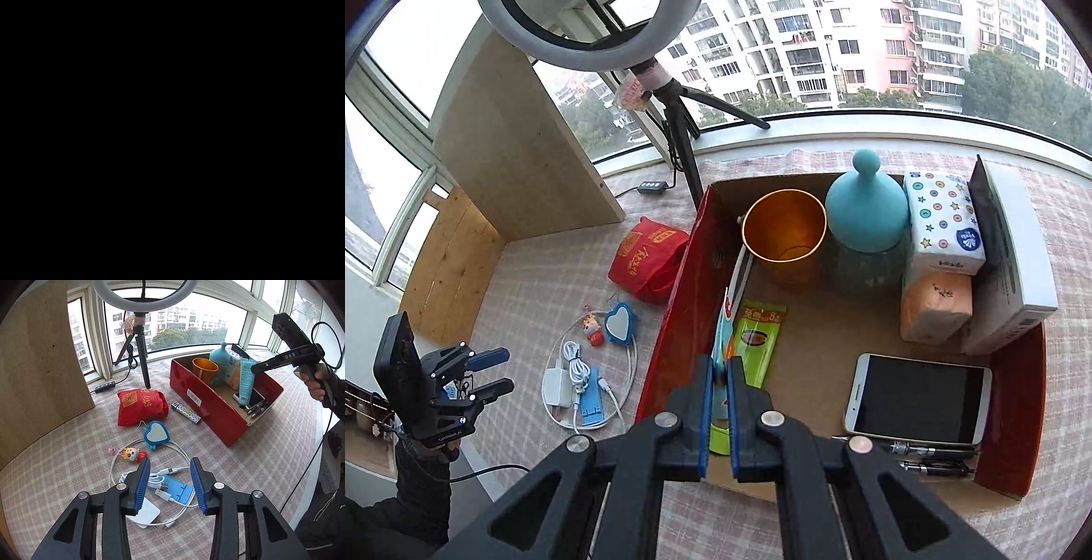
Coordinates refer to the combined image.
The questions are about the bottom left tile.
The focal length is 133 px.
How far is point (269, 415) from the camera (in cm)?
35.5
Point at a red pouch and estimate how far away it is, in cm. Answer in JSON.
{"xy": [140, 405], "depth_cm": 28.1}
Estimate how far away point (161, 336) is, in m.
0.452
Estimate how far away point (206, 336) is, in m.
0.565
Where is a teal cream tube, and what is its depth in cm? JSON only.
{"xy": [245, 381], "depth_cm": 23.6}
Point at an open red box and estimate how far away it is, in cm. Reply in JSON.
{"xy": [207, 407], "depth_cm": 28.3}
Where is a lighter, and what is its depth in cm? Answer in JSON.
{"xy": [187, 412], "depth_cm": 31.8}
